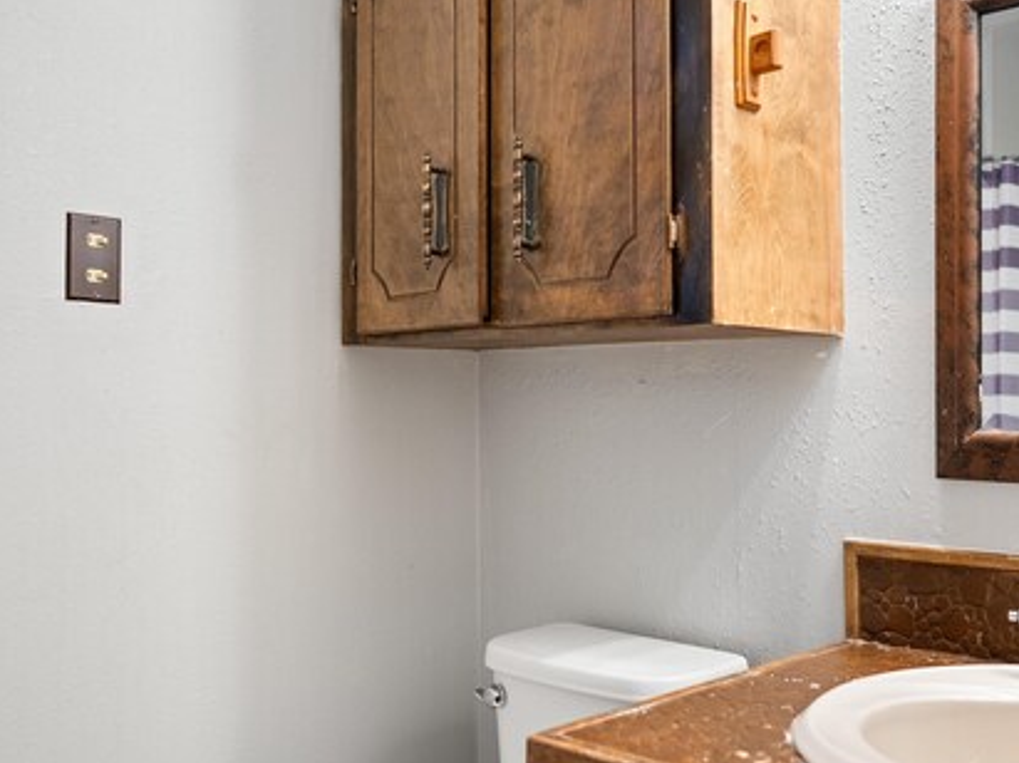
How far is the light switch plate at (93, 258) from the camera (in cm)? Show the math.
Edge pixels: (94, 214), (94, 303)
Physical size ≈ 11.9 cm
Size in the image = 303 - 214 = 89 px
Focal length ≈ 1100 px
Distance from the camera = focal length · physical size / size in the image = 1100 · 11.9 / 89 = 147.1 cm
